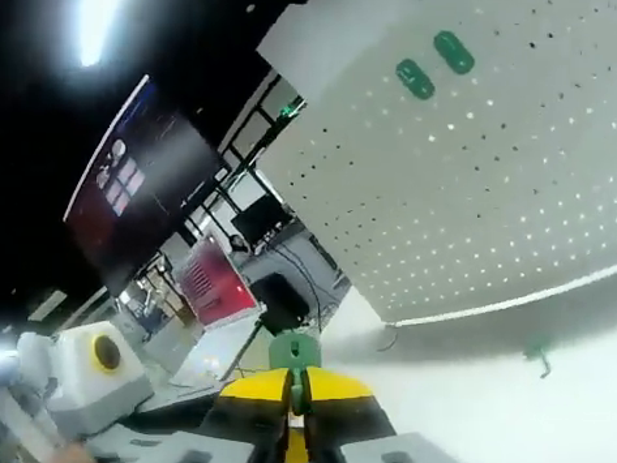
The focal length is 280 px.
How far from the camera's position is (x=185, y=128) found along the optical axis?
55.0 centimetres

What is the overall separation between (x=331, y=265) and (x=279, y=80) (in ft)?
8.866

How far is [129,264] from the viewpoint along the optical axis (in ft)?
2.245

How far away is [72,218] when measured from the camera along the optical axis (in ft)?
2.194

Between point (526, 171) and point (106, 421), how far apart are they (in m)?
0.404

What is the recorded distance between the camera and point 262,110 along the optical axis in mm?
3876

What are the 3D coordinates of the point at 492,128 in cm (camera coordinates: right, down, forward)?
(18.4, -10.3, 21.6)

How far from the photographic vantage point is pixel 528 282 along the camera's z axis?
0.272 m

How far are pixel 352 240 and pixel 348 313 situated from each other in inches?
11.14

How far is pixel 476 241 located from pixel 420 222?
78 millimetres

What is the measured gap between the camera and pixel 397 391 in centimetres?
33.1

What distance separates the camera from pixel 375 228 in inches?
14.66

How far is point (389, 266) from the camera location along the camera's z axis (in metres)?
0.396

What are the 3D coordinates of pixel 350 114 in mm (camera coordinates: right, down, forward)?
(49, -134, 293)

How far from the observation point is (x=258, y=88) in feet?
11.897

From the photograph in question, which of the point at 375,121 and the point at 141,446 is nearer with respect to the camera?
the point at 141,446

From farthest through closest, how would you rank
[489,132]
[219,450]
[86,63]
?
[86,63] → [489,132] → [219,450]

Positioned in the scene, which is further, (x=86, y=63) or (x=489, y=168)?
(x=86, y=63)

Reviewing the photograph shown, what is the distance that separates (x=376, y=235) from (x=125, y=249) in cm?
68.8

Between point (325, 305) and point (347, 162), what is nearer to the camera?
point (347, 162)

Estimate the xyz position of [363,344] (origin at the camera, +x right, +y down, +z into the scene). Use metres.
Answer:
(0.106, 0.214, 0.485)

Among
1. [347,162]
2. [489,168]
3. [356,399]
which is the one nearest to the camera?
[356,399]

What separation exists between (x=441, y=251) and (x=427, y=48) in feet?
0.799
